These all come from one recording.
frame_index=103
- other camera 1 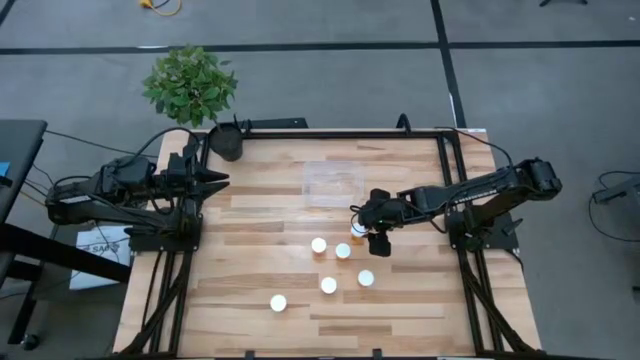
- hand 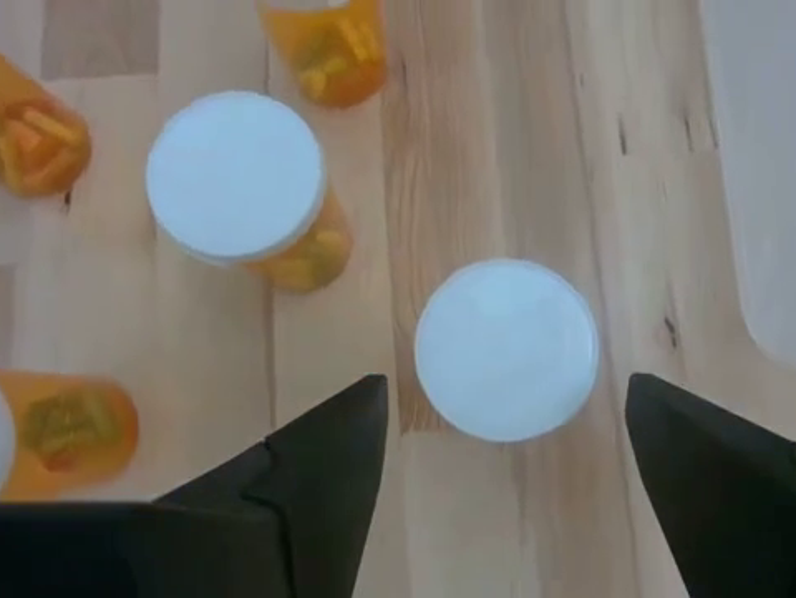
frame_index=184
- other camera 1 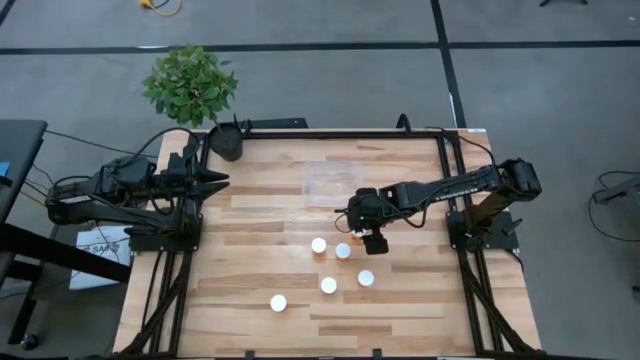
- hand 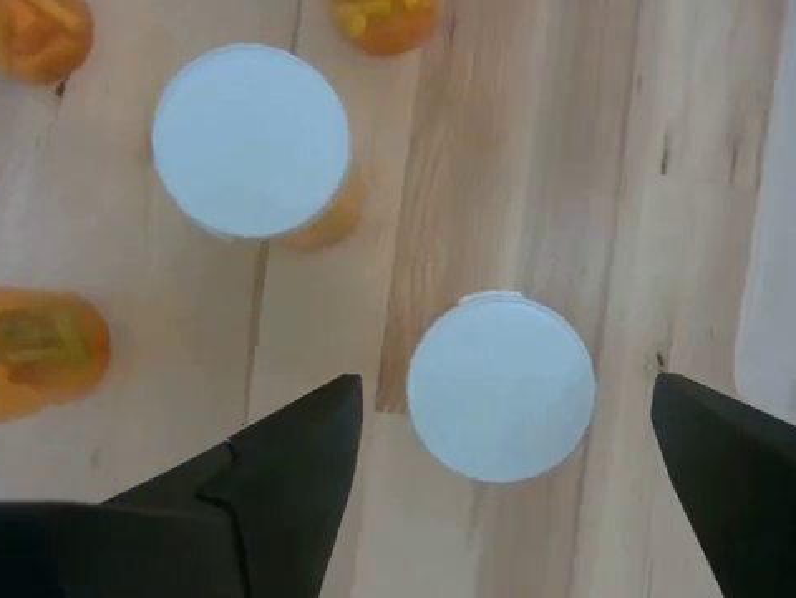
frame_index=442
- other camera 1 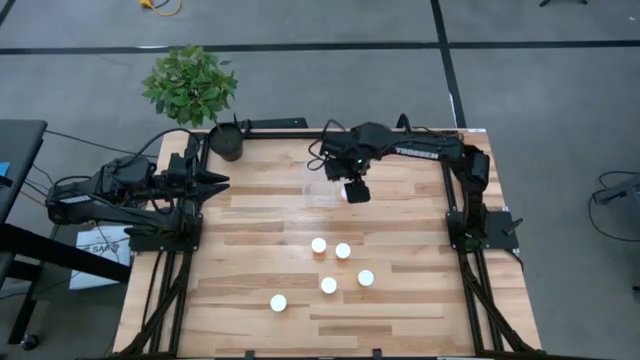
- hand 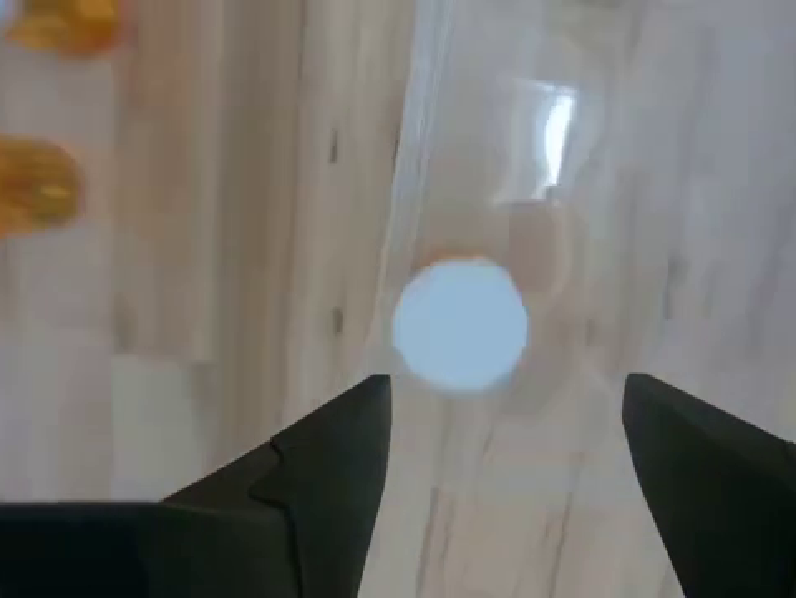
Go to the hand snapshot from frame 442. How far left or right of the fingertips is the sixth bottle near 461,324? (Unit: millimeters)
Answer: About 10 millimeters to the left, I think.
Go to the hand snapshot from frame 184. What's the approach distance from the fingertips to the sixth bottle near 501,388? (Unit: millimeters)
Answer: 15 millimeters forward.
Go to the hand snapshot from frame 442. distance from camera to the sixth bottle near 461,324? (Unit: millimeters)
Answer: The sixth bottle near 461,324 sits about 180 millimeters away.
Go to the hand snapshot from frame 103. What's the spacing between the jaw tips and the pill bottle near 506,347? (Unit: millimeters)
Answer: Estimated at 21 millimeters.
